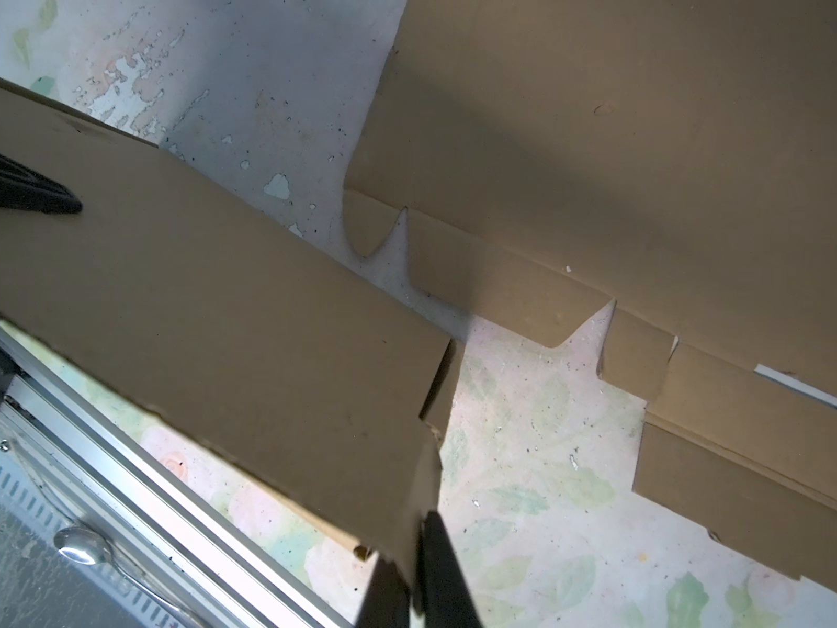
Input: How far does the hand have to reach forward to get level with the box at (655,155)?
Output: 19.5 centimeters in the pointing direction.
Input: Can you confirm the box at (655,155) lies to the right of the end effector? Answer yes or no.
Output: Yes.
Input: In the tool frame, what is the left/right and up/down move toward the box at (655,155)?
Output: Go 16.5 centimeters to the right and 7.8 centimeters up.
